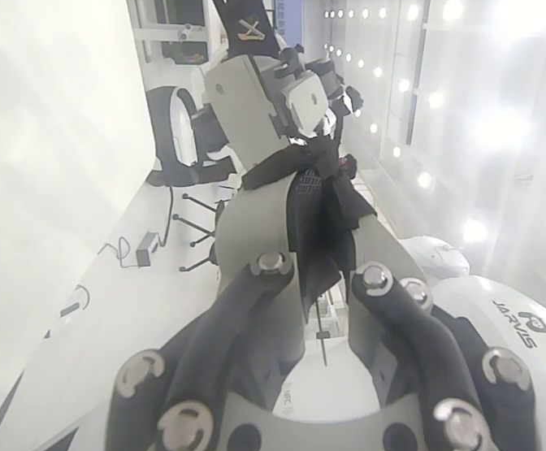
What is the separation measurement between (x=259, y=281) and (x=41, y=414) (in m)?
1.741

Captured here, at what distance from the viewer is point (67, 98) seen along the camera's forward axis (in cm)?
44.1

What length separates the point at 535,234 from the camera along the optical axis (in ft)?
12.041

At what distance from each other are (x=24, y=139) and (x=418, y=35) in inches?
263.99

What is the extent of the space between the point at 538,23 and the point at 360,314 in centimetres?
442.9

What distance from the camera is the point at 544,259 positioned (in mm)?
3628

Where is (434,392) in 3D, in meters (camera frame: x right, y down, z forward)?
(0.033, 0.033, 0.072)

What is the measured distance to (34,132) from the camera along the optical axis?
384mm

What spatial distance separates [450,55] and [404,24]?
1.537 metres

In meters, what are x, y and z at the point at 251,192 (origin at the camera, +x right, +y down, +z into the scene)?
(-0.007, -0.013, 0.142)

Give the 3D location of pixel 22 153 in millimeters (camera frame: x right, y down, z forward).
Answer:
(-223, -70, 370)

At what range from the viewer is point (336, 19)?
23.892 feet

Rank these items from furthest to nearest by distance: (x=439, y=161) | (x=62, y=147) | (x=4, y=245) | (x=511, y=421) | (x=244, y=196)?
(x=439, y=161)
(x=62, y=147)
(x=4, y=245)
(x=244, y=196)
(x=511, y=421)

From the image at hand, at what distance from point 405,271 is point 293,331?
38 mm

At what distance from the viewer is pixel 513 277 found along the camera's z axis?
162.89 inches

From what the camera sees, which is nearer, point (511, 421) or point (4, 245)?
point (511, 421)

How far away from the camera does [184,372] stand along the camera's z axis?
0.084 meters

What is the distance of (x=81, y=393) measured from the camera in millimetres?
1727

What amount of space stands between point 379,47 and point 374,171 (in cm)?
248.5

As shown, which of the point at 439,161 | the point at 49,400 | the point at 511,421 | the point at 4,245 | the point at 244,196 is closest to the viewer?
the point at 511,421

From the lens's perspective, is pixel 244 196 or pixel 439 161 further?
pixel 439 161

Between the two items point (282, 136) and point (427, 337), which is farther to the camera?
point (282, 136)

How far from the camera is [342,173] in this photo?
14.8 cm
